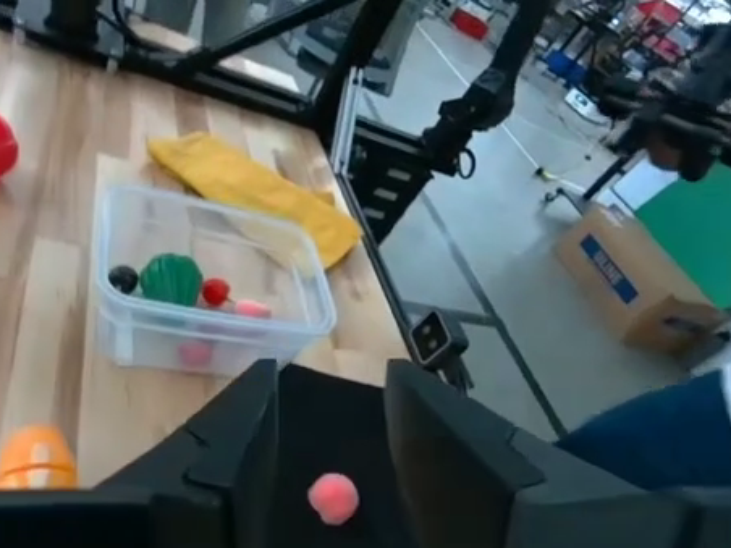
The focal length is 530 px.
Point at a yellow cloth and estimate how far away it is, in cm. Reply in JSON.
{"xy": [209, 164], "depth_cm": 59.4}
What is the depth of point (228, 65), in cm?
78.5
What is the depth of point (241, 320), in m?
0.340
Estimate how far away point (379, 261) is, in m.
0.630
